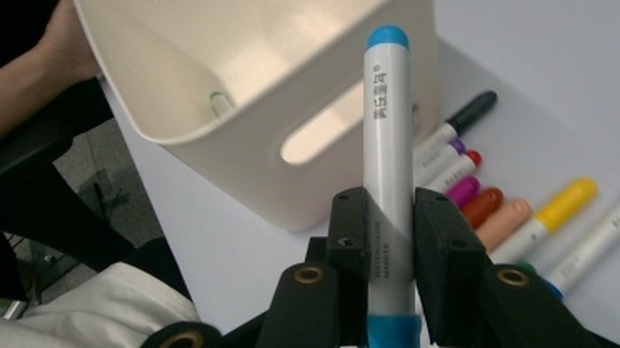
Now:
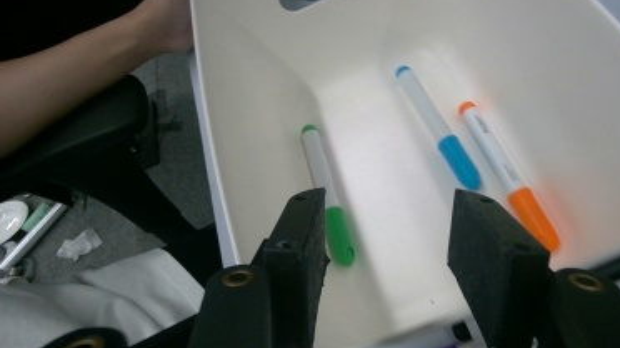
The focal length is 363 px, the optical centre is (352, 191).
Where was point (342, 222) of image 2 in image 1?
hidden
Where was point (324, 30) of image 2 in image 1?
[206, 12]
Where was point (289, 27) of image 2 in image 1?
[174, 13]
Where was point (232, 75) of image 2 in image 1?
[124, 41]
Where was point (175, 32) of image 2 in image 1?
[83, 57]
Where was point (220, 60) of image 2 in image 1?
[110, 28]
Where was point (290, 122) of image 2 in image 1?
[196, 92]
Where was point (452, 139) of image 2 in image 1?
hidden
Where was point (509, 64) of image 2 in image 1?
out of view
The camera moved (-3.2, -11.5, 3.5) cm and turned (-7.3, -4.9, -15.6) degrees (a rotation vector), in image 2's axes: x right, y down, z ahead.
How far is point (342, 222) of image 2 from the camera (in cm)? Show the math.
In image 1: hidden, so can't triangulate
Depth ≈ 27.5 cm
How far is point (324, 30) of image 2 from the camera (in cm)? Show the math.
In image 1: (206, 12)
Lens distortion: small
Corrected for the turn = (206, 12) rotated by (7.3, 4.9, 15.6) degrees = (293, -75)
Parallax in y = -75 - 30 = -105 px
Pixels from centre = -75 - 191 = -266 px
Depth = (focal length · move down - pixels from centre · move ahead) / parallax = (363 · (-11.5) - (-266) · 3.5) / (-105) = (-4174.5 - (-931)) / (-105) = -3243.5 / (-105) = 30.9 cm
